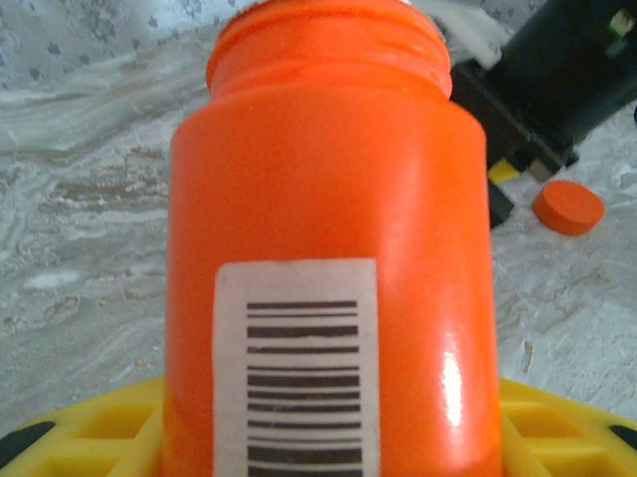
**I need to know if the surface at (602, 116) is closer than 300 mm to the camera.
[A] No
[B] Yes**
B

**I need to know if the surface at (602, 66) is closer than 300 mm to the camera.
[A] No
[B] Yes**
B

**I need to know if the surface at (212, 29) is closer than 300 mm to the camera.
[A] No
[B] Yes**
A

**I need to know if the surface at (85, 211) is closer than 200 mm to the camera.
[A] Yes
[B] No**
B

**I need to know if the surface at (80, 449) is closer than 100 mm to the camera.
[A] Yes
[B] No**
A

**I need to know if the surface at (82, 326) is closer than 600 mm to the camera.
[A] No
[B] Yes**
B

